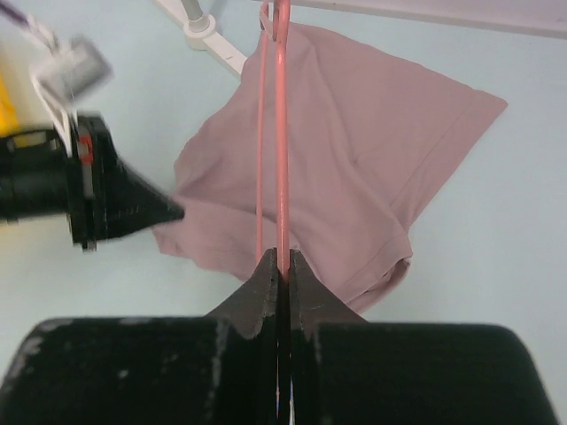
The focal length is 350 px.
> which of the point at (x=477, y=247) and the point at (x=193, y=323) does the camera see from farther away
The point at (x=477, y=247)
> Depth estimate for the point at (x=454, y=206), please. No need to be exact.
Roughly 44 centimetres
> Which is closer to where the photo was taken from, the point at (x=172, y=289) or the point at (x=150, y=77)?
The point at (x=172, y=289)
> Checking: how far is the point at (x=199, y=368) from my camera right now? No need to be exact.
Roughly 3 centimetres
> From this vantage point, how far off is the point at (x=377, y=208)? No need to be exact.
Roughly 44 centimetres
